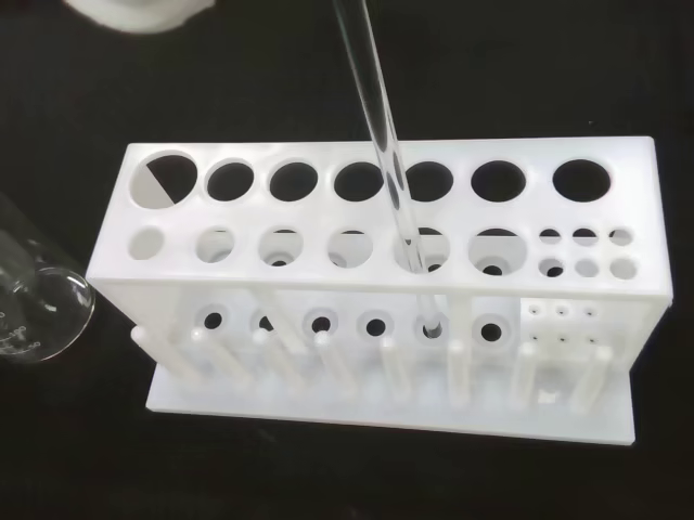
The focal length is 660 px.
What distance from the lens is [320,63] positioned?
43.5cm

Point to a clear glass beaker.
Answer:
[27,299]

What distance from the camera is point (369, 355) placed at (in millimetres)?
326

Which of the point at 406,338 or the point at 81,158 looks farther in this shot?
the point at 81,158

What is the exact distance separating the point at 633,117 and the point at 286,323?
23.3 centimetres

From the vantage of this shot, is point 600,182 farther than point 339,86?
No

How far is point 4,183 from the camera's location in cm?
42.5

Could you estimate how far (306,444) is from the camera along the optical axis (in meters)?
0.32

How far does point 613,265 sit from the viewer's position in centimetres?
24.3

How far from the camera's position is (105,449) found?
330 millimetres

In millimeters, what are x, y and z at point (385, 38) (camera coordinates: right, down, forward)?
(23, -146, 437)

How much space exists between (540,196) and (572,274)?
35 millimetres

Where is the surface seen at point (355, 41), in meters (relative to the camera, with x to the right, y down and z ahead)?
(0.001, -0.059, 0.177)

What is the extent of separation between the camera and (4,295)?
0.31 metres

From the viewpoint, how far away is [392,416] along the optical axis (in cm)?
31.1

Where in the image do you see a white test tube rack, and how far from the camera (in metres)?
[381,272], 0.252 metres

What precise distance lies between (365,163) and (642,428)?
0.557 ft

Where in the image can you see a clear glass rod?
(383, 131)

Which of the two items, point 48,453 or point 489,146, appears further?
point 48,453

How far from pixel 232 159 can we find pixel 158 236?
4.7 cm
